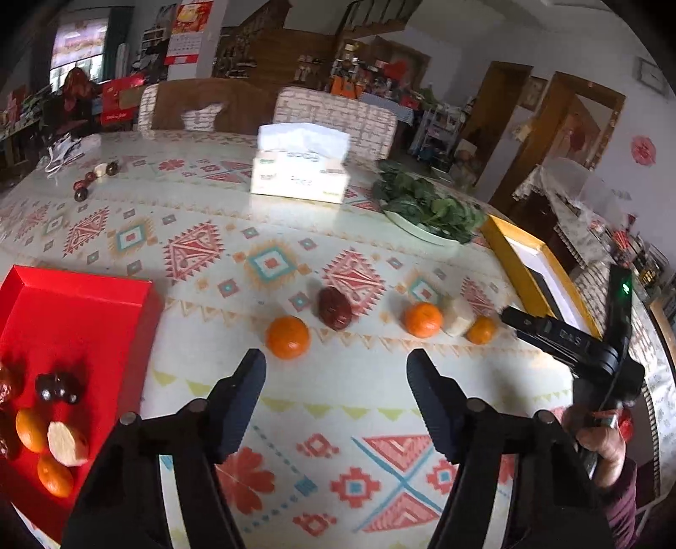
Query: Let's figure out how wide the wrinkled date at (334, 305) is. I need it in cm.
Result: 2.8 cm
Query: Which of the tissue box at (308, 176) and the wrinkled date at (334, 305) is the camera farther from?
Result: The tissue box
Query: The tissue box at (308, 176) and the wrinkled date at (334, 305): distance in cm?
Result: 20.6 cm
